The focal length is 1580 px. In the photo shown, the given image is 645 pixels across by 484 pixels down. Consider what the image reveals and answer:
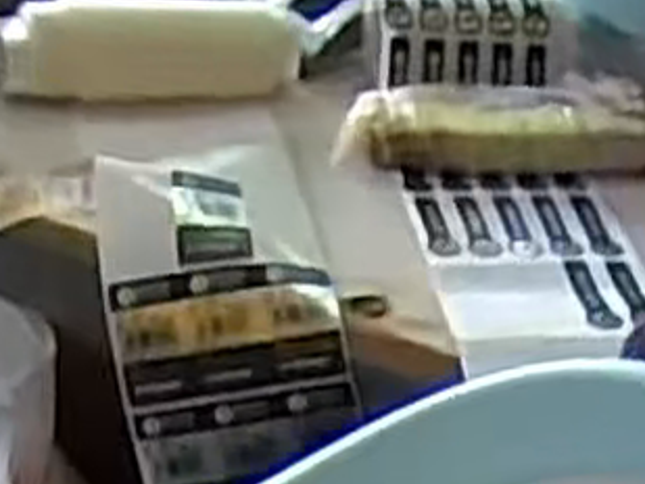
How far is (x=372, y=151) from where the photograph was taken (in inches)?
29.77

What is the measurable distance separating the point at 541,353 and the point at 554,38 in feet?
0.781

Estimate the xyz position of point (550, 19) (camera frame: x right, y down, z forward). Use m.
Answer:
(0.119, -0.116, 0.822)

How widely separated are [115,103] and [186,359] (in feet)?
0.556

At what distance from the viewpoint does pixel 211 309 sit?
0.665m

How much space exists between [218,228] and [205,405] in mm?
76

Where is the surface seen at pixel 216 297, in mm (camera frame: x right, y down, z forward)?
(-45, 23, 665)

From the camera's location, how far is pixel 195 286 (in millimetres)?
668

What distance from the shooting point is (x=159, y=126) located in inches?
30.79

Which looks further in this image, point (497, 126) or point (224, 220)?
point (497, 126)

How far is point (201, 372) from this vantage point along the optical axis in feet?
2.183

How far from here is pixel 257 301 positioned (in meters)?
0.662

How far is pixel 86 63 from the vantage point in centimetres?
77.5

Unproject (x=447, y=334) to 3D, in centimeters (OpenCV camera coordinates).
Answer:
(5.1, 3.8, 65.3)

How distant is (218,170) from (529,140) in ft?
0.510

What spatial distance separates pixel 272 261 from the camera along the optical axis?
671mm

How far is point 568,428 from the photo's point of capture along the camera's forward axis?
0.307m

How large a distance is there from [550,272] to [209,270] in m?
0.148

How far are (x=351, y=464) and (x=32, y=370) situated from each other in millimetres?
777
